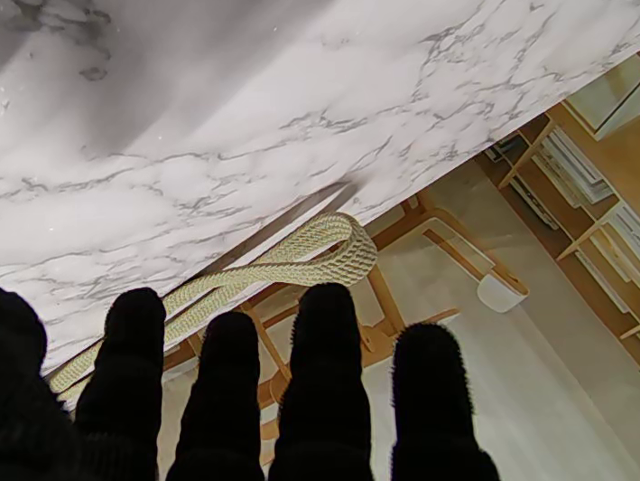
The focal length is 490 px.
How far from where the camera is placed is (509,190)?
0.717m

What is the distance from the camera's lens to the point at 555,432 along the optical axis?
0.636 meters

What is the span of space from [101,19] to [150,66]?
0.026 m

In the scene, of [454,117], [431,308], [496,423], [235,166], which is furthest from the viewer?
[431,308]

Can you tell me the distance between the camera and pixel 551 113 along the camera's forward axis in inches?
28.57

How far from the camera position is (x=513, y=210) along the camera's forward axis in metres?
0.711

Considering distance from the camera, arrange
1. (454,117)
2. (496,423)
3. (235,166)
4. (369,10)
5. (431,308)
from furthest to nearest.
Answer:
(431,308), (496,423), (454,117), (235,166), (369,10)

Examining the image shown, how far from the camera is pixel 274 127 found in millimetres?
220

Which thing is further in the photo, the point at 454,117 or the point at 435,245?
the point at 435,245

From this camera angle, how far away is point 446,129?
1.201 feet

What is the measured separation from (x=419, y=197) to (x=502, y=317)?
0.185 m

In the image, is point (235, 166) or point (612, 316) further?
point (612, 316)

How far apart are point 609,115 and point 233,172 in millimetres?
637

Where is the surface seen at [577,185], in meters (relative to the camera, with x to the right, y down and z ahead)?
(0.314, -0.068, 0.710)

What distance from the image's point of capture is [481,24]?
0.801ft

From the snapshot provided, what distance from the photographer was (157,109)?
6.27 inches

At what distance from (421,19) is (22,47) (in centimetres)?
15.4

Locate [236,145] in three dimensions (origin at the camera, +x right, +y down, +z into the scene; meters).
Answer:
(-0.037, -0.041, 0.213)

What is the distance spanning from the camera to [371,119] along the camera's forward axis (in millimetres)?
274

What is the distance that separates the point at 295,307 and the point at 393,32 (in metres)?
0.545

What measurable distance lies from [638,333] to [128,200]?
64.8cm

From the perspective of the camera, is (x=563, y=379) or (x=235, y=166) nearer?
(x=235, y=166)

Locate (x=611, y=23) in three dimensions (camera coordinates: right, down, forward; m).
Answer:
(0.173, -0.133, 0.349)
